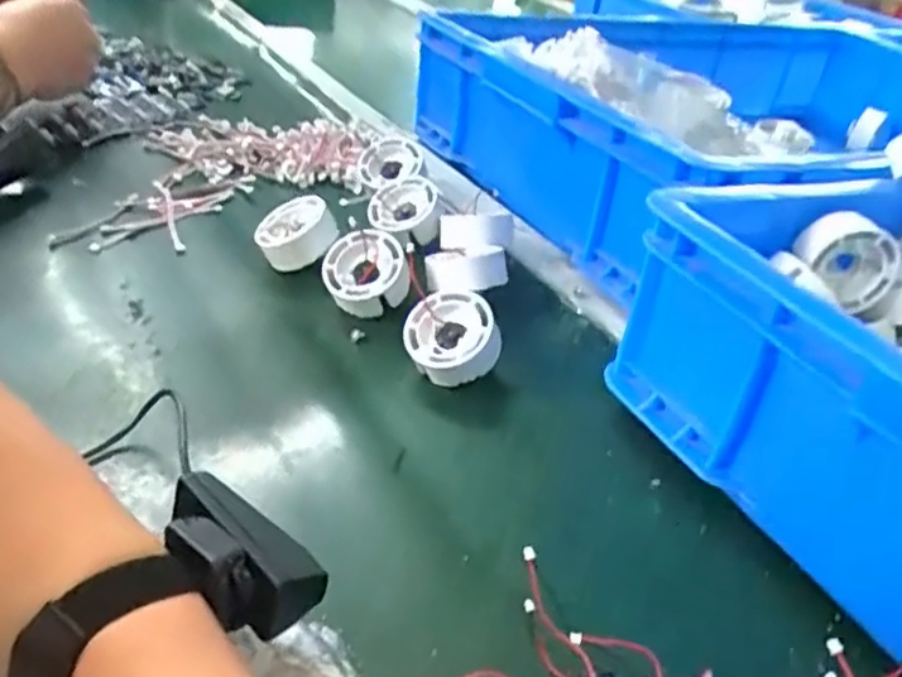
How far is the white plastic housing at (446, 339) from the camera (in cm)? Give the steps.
Edge pixels: (402, 339), (502, 339)
Physical span ~ 6.0 cm
Span in the image = 502 - 402 = 100 px
Focal length ~ 800 px
Distance from the camera = focal length * physical span / span in the image = 800 * 6.0 / 100 = 48.0 cm
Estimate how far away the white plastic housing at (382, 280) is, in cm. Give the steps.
Edge pixels: (365, 228), (365, 319)
Physical span ~ 6.0 cm
Span in the image = 319 - 228 = 91 px
Distance from the camera = focal length * physical span / span in the image = 800 * 6.0 / 91 = 52.7 cm
